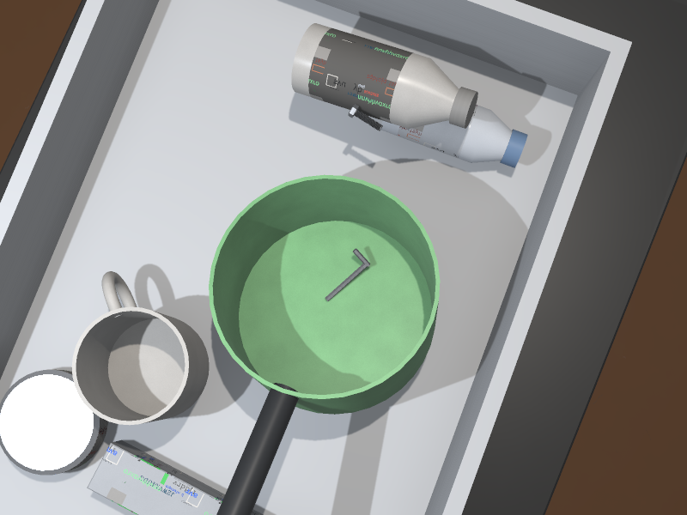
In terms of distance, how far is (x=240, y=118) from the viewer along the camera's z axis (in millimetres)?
876

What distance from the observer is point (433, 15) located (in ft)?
2.684

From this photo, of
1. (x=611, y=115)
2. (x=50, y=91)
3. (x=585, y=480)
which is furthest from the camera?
(x=585, y=480)

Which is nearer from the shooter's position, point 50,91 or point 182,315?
point 50,91

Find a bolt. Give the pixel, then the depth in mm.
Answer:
(364,117), 787 mm

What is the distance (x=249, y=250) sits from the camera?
2.653 ft

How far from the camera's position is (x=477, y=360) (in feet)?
2.779

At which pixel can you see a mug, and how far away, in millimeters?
(137, 361), 848 millimeters

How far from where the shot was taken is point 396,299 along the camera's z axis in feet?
2.691

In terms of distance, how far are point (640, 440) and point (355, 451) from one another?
86.9 centimetres

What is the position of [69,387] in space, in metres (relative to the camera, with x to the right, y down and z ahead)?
(-0.222, 0.106, 0.816)

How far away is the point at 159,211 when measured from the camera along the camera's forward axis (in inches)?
34.16

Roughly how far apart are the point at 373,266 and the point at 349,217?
4.6 centimetres

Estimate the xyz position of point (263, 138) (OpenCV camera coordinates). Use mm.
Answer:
(-70, -103, 874)

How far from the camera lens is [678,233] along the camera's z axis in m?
1.608

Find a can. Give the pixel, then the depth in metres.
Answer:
(48, 424), 0.813 metres

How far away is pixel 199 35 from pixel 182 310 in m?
0.243

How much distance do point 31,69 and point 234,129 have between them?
35.97 inches

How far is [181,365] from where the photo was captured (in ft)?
2.780

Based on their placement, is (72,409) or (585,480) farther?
(585,480)

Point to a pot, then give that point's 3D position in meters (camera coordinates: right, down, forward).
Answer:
(312, 331), at (-0.026, 0.060, 0.818)
